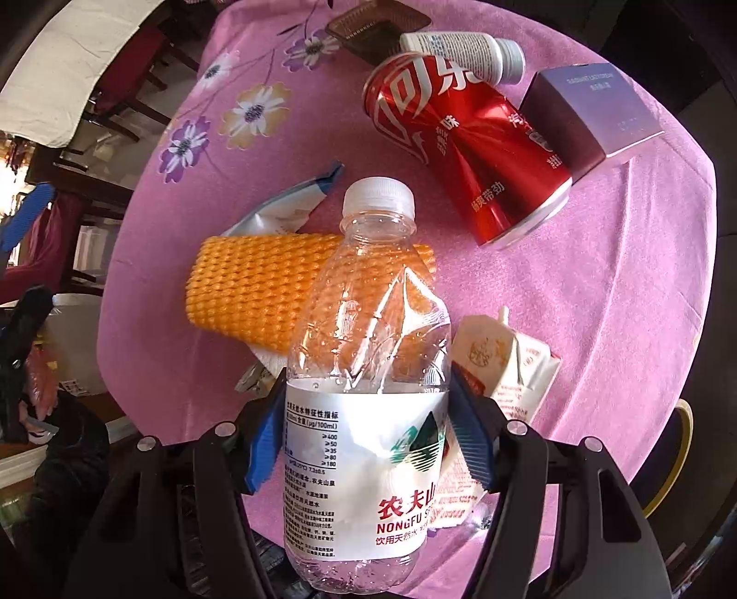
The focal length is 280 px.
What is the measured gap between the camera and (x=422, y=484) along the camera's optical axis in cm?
8.5

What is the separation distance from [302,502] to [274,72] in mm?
308

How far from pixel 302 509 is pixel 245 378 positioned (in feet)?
0.399

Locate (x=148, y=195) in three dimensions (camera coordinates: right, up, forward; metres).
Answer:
(-0.222, 0.110, 0.212)

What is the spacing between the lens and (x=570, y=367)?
149 millimetres

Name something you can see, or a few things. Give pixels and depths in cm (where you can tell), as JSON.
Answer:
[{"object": "crumpled clear plastic water bottle", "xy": [369, 350]}, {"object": "small drink carton", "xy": [511, 369], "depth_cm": 10.9}]

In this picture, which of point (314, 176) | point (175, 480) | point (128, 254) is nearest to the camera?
point (175, 480)

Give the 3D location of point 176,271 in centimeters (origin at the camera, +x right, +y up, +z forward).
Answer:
(-16.0, 2.7, 20.1)

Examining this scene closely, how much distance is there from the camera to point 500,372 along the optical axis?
0.111 meters

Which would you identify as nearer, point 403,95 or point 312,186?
point 403,95

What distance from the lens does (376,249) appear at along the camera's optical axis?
0.358 feet

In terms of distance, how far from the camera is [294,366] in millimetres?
99

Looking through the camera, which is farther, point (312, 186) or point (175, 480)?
point (312, 186)

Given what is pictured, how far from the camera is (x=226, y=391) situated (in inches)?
7.59

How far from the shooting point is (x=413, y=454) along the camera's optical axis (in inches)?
3.33

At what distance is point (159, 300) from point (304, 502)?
218mm

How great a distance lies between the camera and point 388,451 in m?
0.082

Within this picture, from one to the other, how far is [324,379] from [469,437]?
0.174 feet
